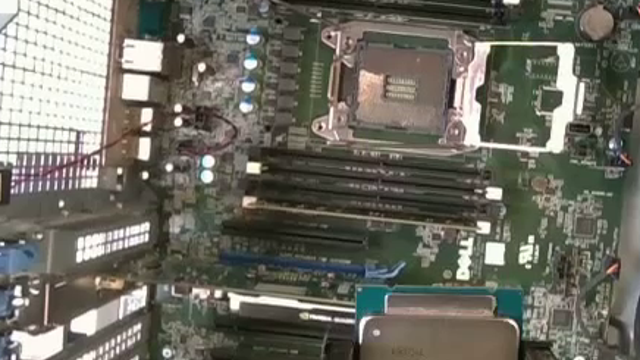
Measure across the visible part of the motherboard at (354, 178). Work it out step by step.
Physical size ≈ 28.9 cm
Endpoints: (153, 161), (620, 202)
Size in pixels = √((620 − 153)² + (202 − 161)²) = 469 px
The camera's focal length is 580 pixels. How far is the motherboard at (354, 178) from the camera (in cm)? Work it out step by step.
Depth = focal length × physical size ÷ size in pixels = 580 × 28.9 ÷ 469 = 35.7 cm
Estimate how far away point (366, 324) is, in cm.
15.6
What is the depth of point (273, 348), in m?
0.359
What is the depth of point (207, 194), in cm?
36.1
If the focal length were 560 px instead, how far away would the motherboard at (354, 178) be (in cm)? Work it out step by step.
Depth = focal length × physical size ÷ size in pixels = 560 × 28.9 ÷ 469 = 34.5 cm
